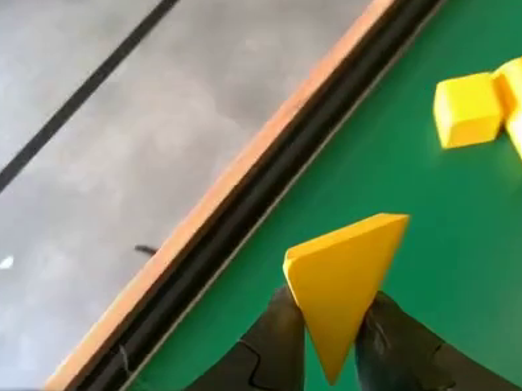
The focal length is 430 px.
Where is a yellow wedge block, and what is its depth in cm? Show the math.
Position in the image: (344, 275)
Edges: (285, 260), (372, 300)
Size in the image = sqrt((372 - 285)^2 + (300 - 260)^2) = 96 px
Physical size ≈ 2.1 cm
Depth = focal length * physical size / size in the image = 430 * 2.1 / 96 = 9.4 cm
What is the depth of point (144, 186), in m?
1.309
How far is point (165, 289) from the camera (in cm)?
26.3
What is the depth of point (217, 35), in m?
1.460
